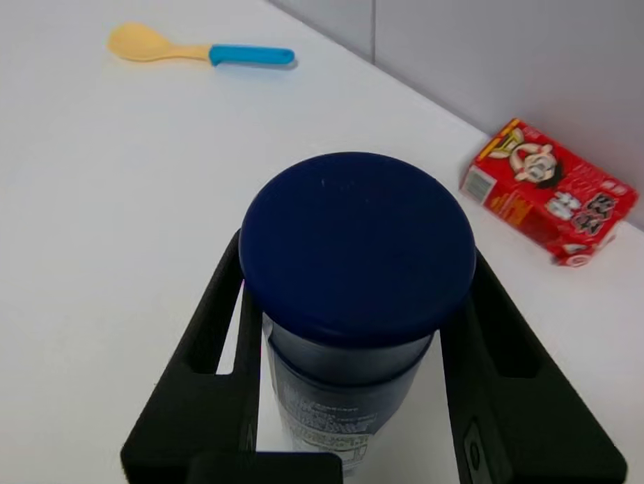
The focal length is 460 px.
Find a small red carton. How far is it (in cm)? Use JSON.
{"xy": [545, 192], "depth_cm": 28.2}
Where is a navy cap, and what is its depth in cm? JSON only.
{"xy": [357, 244], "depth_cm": 10.8}
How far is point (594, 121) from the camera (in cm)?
27.4
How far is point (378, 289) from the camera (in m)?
0.100
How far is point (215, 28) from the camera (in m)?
0.452
